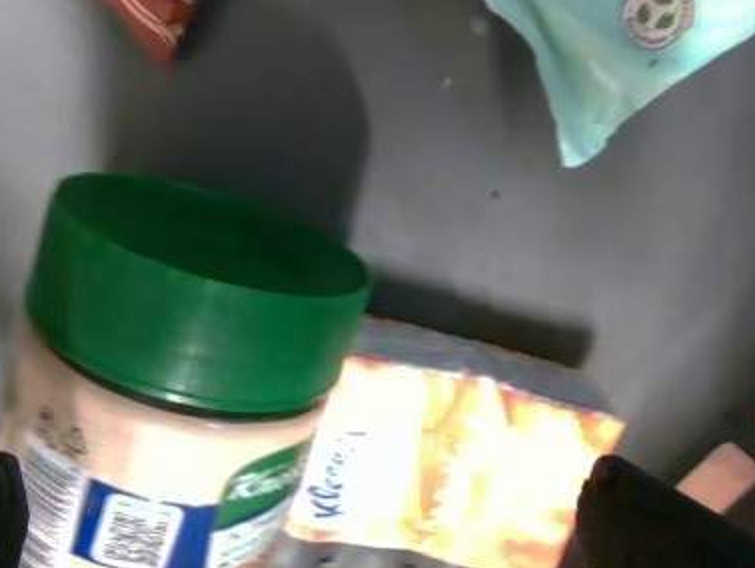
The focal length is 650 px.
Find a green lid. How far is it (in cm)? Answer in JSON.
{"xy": [198, 297], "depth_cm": 10.4}
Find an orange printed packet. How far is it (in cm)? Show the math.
Location: (468, 429)
Endpoints: (431, 556), (490, 346)
Span in the image = √((490 − 431)² + (556 − 346)²) = 218 px
Real span ≈ 5.4 cm
Distance from the camera = focal length × real span ÷ span in the image = 650 × 5.4 ÷ 218 = 16.1 cm
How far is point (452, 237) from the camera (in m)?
0.165
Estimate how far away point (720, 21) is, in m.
0.133
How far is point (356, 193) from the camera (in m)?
0.162
